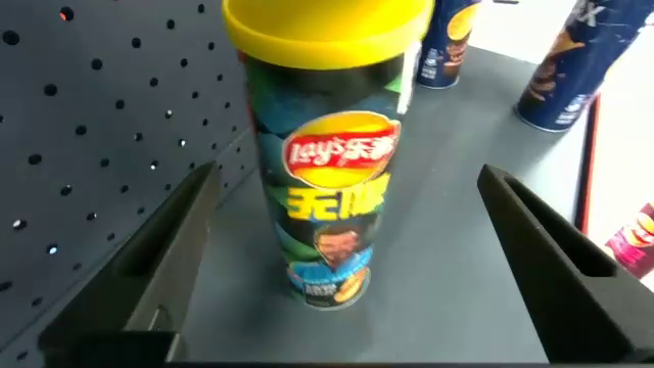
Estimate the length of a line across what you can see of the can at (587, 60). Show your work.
Physical span ≈ 5.4 cm
Edge pixels: (556, 39), (605, 72)
Span in pixels = √((605 - 556)² + (72 - 39)²) = 59 px
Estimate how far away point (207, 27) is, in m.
0.21
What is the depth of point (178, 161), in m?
0.23
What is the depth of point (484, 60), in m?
0.47
